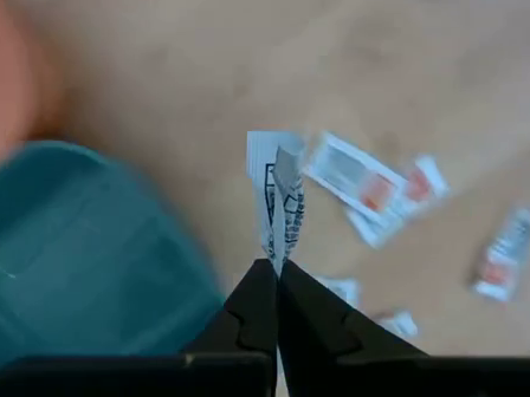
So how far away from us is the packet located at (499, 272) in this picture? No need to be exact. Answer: 0.26 meters
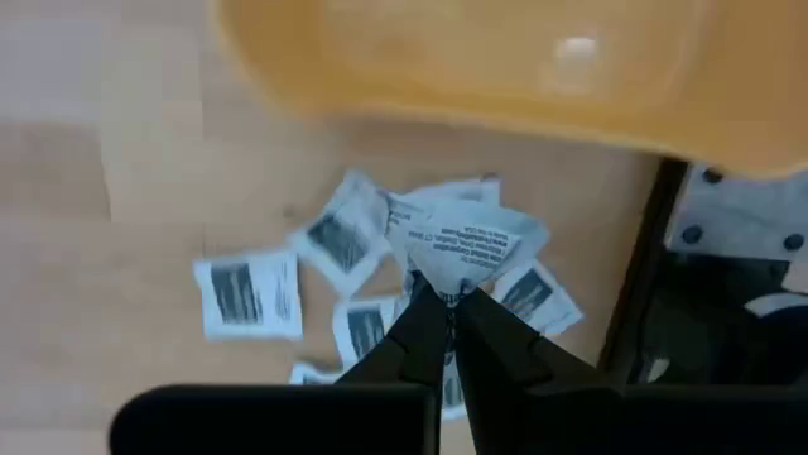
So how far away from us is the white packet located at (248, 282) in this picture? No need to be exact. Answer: 0.22 meters
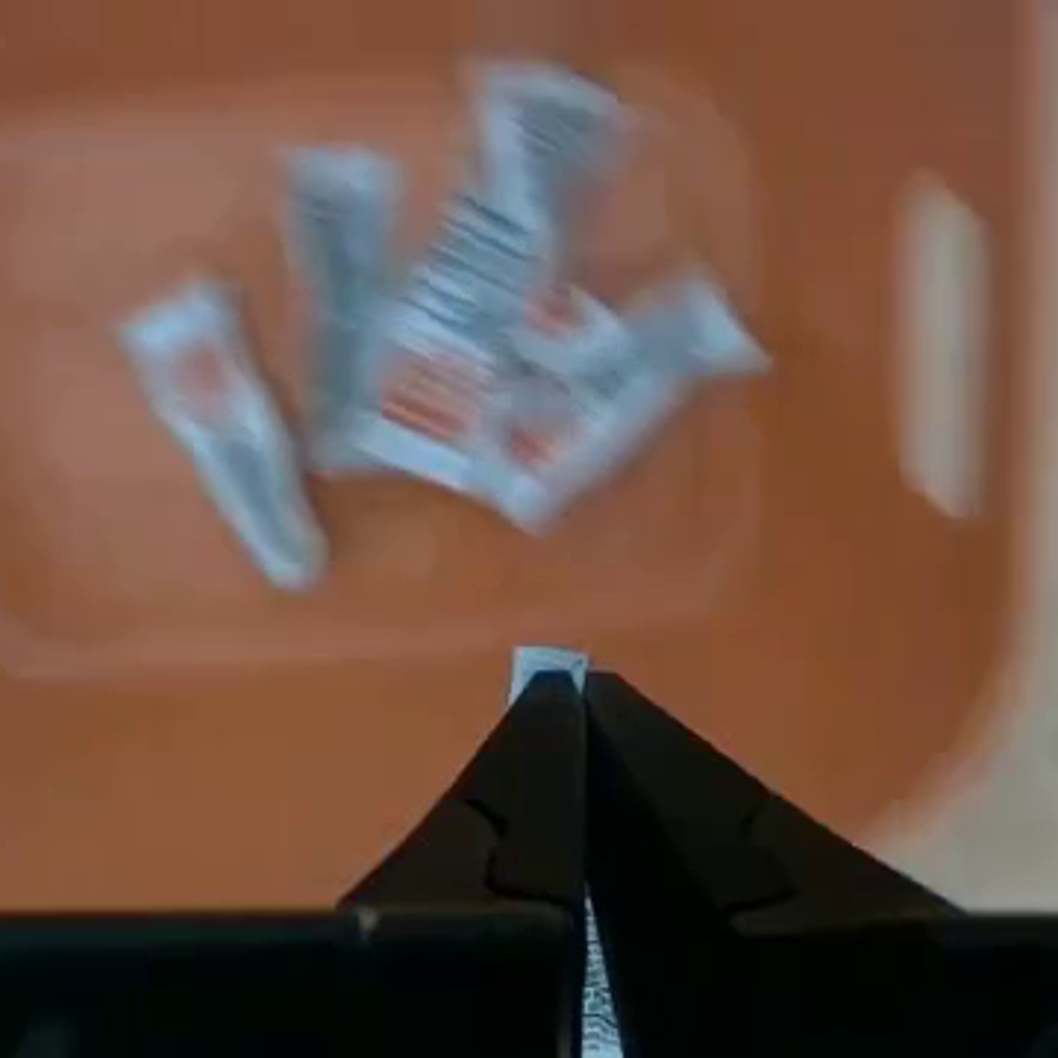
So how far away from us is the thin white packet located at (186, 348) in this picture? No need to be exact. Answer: 0.19 meters
